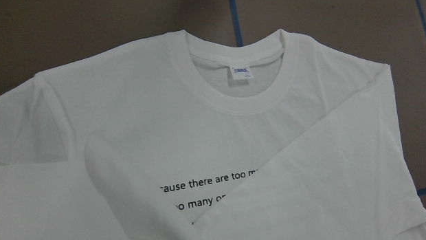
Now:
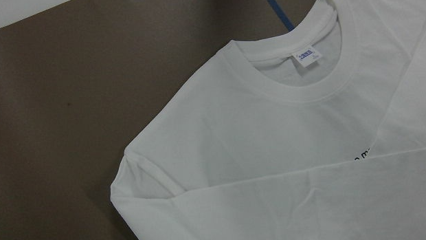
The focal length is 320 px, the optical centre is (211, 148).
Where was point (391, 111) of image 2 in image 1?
[290, 148]
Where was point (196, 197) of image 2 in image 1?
[85, 142]
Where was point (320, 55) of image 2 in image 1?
[252, 76]
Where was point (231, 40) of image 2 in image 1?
[183, 30]
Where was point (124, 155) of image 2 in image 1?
[33, 76]
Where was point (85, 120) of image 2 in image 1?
[14, 33]
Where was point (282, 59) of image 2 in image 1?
[219, 65]
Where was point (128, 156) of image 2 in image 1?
[36, 79]
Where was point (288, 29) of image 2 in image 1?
[237, 44]
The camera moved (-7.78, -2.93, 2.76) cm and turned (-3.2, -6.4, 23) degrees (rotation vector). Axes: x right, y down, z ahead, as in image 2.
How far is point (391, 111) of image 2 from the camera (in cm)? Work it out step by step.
In image 1: (290, 148)
Lens distortion: small
With the camera's turn undone = (290, 148) rotated by (3.2, 6.4, -23) degrees = (318, 91)
Disparity in x = 318 − 391 = -73 px
Pixels from centre = 318 − 211 = 107 px
Depth = (focal length × move right − pixels from centre × move ahead) / disparity = (320 × (-7.78) − 107 × 2.76) / (-73) = (-2489.6 − 295.32) / (-73) = -2784.92 / (-73) = 38.1 cm
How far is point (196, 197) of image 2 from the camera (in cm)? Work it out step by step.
In image 1: (85, 142)
Lens distortion: small
With the camera's turn undone = (85, 142) rotated by (3.2, 6.4, -23) degrees = (128, 166)
Disparity in x = 128 − 196 = -68 px
Pixels from centre = 128 − 211 = -83 px
Depth = (focal length × move right − pixels from centre × move ahead) / disparity = (320 × (-7.78) − (-83) × 2.76) / (-68) = (-2489.6 − (-229.08)) / (-68) = -2260.52 / (-68) = 33.2 cm
